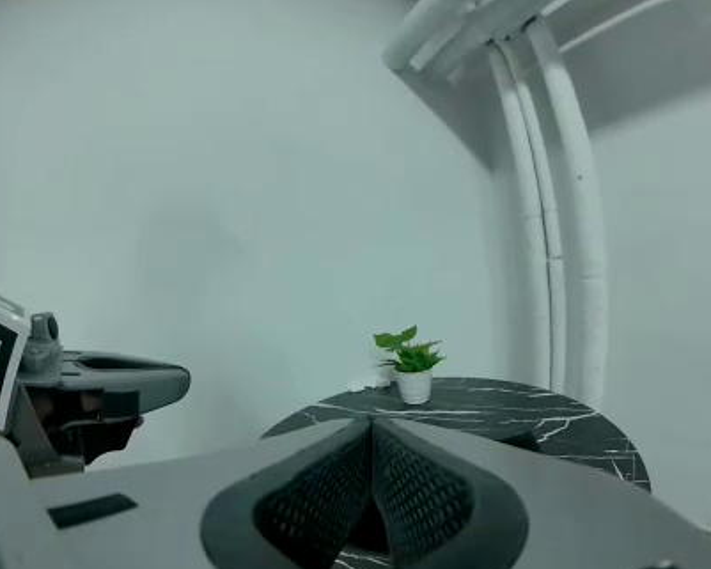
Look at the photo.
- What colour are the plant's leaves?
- Green
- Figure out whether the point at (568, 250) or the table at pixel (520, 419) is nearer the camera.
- The table at pixel (520, 419).
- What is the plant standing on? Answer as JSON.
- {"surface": "dark round table with white marble-like veins"}
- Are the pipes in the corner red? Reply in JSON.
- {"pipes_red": false, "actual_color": "white"}
